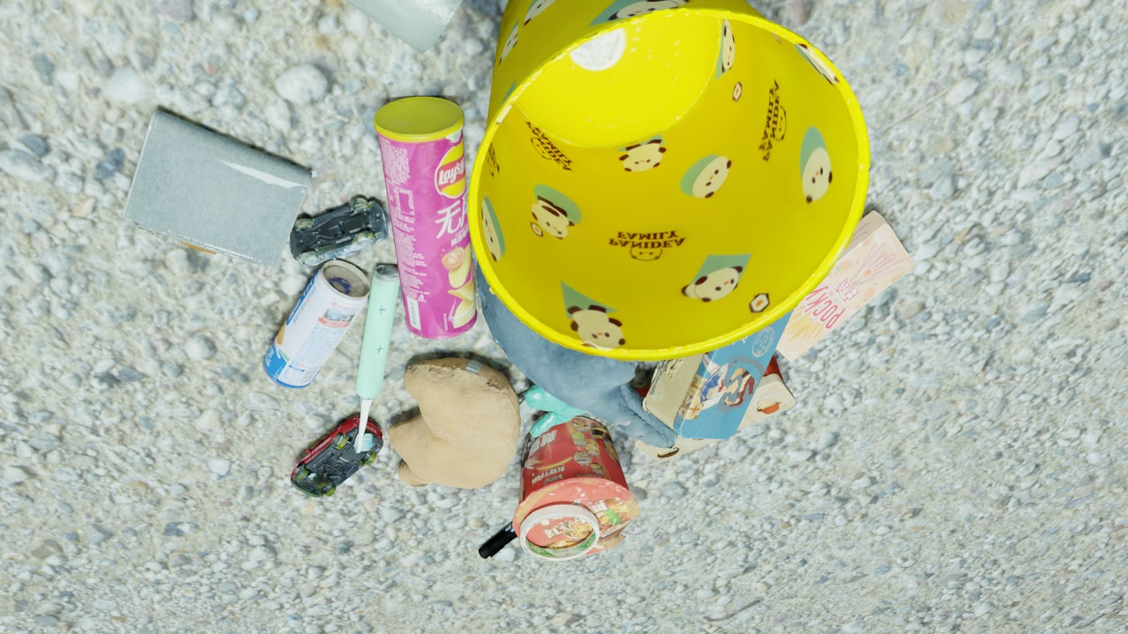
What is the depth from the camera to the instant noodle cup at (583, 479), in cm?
91.8
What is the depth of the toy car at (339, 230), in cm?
72.1
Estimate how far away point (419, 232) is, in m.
0.670
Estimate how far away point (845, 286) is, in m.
0.788
